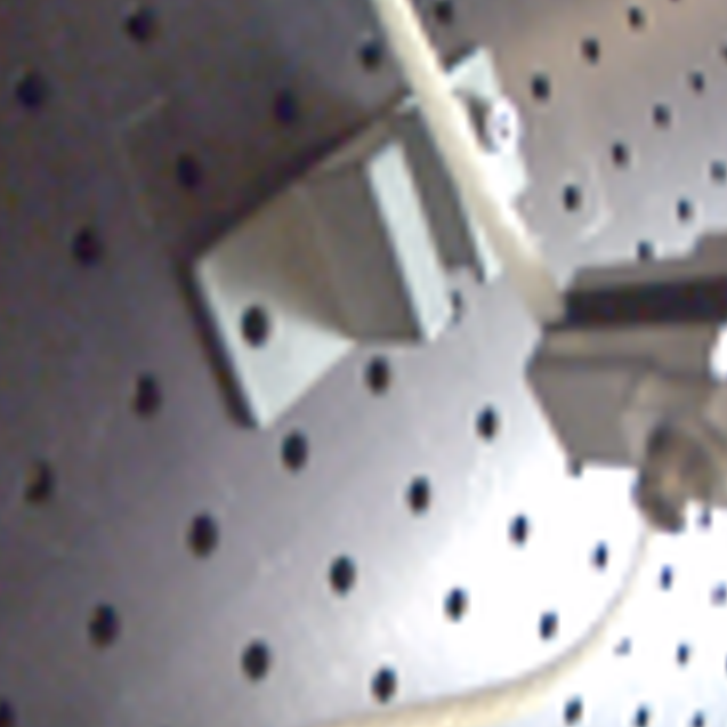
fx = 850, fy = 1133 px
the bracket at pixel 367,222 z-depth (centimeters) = 16.2
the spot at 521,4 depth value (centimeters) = 21.6
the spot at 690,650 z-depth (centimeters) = 27.0
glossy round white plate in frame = False.
